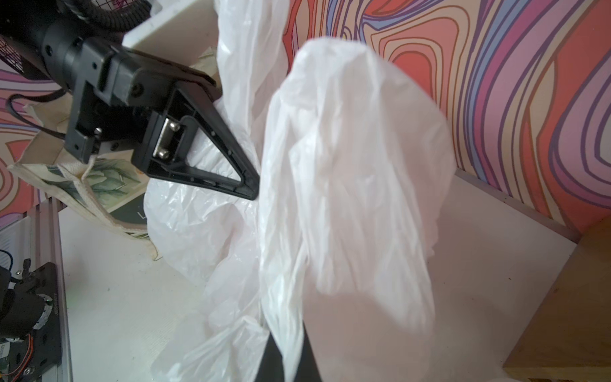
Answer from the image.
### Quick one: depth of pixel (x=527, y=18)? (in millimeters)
318 mm.

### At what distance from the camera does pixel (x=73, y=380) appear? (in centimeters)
31.0 cm.

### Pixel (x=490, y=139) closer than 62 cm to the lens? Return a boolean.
True

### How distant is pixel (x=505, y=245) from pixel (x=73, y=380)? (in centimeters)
69.5 cm.

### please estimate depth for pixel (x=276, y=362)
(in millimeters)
64 mm.

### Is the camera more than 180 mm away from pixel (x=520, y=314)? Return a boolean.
True

